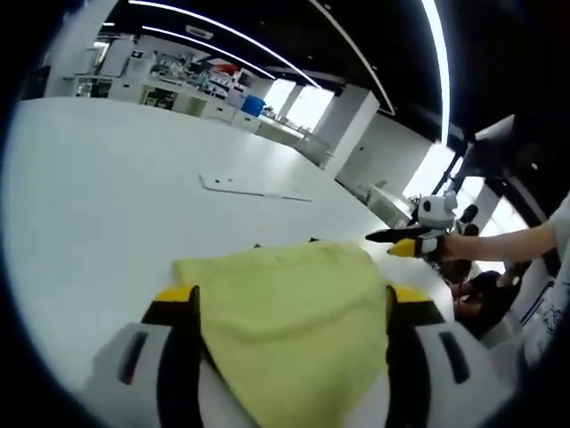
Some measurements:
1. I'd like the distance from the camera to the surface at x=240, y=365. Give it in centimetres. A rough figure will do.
10 centimetres.
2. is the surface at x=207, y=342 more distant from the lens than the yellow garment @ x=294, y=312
Nope.
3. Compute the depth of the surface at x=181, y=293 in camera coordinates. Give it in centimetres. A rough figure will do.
9 centimetres.
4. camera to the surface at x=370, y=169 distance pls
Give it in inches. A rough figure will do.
187 inches.
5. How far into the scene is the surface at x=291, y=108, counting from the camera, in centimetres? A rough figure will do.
570 centimetres.
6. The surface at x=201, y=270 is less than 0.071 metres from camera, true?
Nope.
